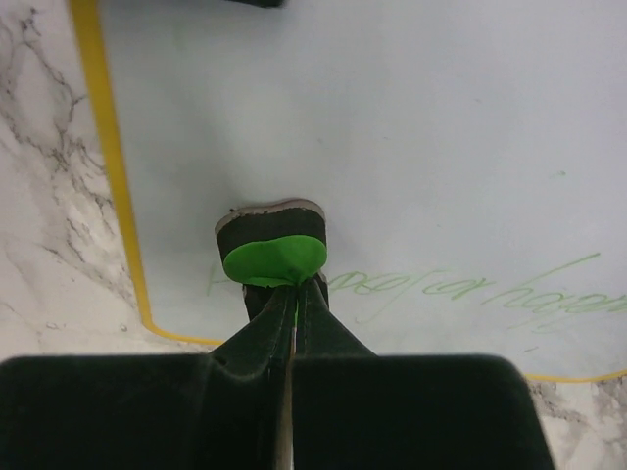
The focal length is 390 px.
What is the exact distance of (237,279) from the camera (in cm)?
13.8

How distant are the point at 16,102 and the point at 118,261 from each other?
0.111m

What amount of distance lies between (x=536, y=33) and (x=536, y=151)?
3.8 cm

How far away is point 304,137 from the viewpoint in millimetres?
107

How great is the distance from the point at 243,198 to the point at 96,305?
0.183m

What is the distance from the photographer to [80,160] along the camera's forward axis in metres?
0.239

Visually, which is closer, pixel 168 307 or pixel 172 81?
pixel 172 81

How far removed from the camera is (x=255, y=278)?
13.7 centimetres

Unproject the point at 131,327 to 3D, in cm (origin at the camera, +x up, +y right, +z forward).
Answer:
(-6.2, -12.6, 26.0)

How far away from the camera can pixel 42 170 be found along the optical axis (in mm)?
235

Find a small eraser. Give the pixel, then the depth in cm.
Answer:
(272, 257), 13.1 cm

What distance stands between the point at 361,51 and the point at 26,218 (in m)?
0.246

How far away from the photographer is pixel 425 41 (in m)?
0.085

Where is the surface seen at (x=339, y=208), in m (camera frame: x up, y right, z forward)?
(0.010, 0.008, 0.133)

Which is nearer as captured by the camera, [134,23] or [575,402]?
[134,23]

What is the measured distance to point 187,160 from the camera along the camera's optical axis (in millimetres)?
115

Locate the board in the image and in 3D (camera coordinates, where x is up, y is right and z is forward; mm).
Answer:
[392,117], at (32, 20, 102)

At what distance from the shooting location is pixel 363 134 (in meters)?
0.107

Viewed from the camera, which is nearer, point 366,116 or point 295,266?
point 366,116
